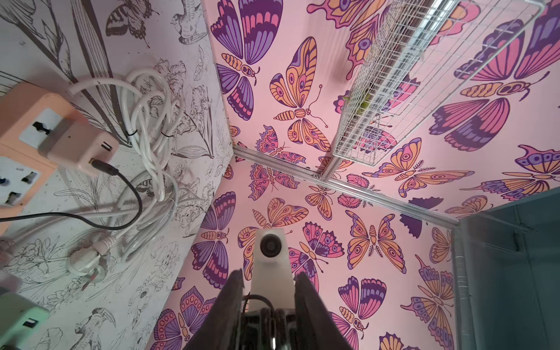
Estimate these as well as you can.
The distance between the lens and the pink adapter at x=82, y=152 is 17.8 cm.
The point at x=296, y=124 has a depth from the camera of 63.4 cm.
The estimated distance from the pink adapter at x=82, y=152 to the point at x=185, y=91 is 27.1 cm.
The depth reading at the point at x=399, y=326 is 64.7 cm.
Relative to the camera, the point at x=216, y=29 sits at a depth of 45.1 cm.
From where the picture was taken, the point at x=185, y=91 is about 40.9 cm away.
